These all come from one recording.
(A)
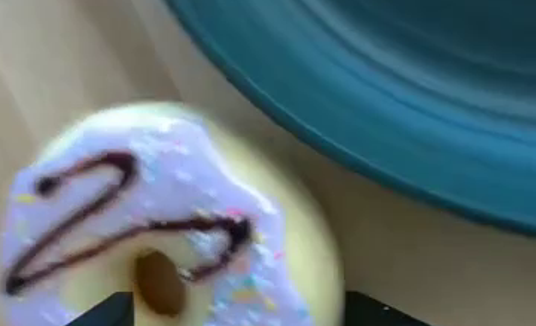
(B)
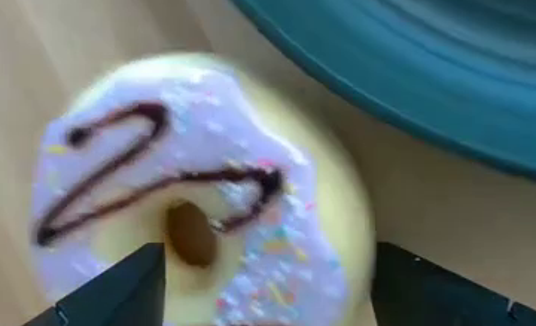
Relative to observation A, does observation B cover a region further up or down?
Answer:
down
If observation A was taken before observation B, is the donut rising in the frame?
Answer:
yes
